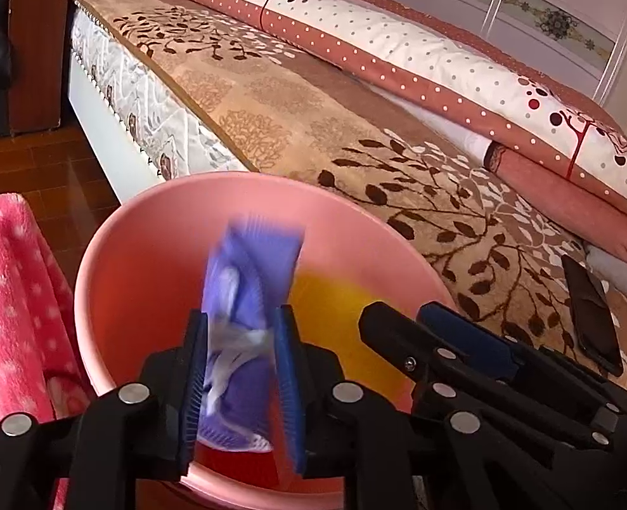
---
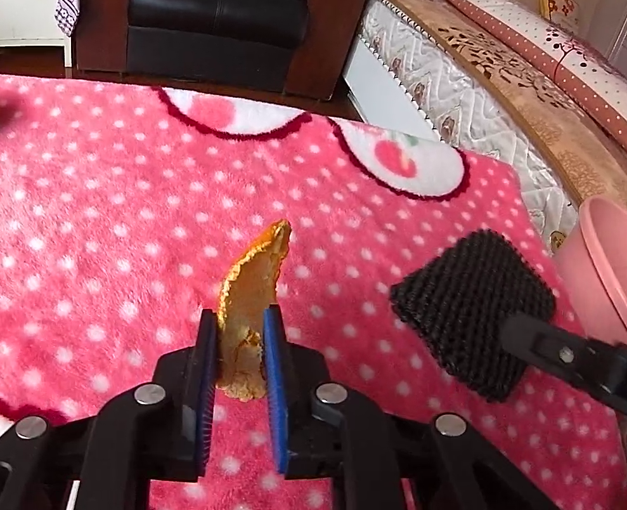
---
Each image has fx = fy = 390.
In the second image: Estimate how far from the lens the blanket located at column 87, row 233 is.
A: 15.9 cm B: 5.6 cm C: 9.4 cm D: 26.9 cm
A
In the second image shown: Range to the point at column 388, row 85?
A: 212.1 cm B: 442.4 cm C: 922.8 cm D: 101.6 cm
D
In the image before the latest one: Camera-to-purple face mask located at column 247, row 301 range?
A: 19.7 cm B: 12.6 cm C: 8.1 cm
B
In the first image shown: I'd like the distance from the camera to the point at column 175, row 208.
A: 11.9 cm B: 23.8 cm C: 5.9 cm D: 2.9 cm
B
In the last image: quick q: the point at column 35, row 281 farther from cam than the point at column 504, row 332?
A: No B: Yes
A
